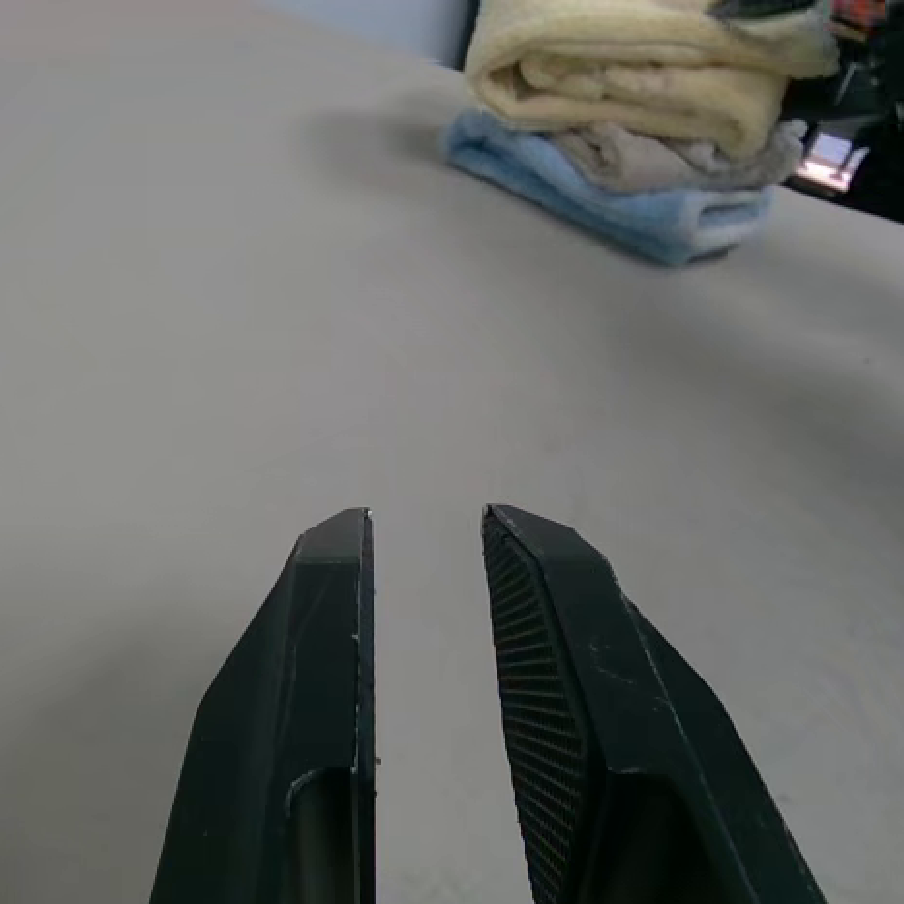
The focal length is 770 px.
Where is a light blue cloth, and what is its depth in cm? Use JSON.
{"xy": [674, 227], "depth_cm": 36.8}
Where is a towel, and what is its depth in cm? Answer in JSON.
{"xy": [618, 159], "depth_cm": 37.8}
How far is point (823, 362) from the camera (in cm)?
33.0
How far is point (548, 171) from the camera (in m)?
0.399
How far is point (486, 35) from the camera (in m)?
0.376
